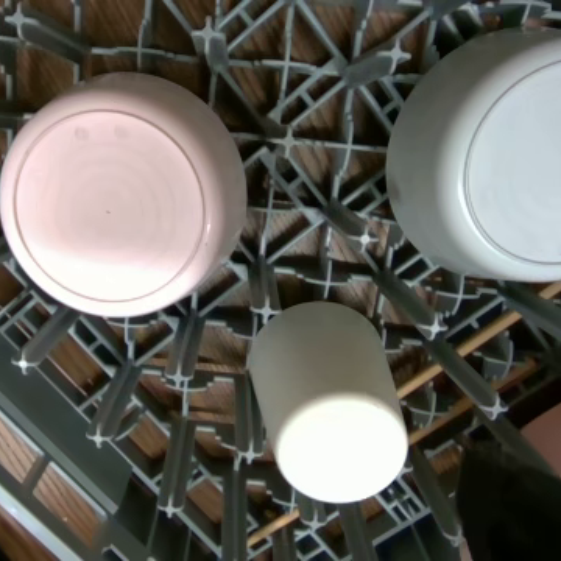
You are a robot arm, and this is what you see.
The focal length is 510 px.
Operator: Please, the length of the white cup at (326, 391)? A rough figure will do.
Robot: 10 centimeters
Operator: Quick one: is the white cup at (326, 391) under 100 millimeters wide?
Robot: yep
